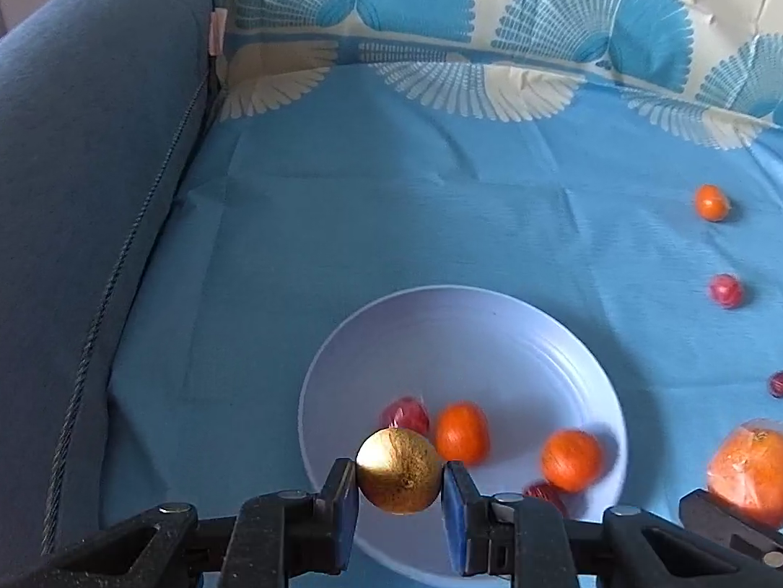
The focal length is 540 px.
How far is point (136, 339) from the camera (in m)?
0.338
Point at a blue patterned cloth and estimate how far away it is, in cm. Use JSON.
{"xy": [418, 207], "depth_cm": 44.4}
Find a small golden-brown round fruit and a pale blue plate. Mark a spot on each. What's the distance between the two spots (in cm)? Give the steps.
Small golden-brown round fruit: at (398, 471), depth ≈ 14.0 cm
Pale blue plate: at (491, 323), depth ≈ 36.1 cm
Difference in the image plane ≈ 7.7 cm
Depth difference = 36.1 - 14.0 = 22.1 cm
Distance = √(difference in the image plane² + depth difference²) = √(7.7² + 22.1²) = 23.4 cm
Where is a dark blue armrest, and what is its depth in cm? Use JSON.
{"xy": [0, 207], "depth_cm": 22.5}
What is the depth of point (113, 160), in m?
0.325
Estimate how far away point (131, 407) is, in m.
0.304
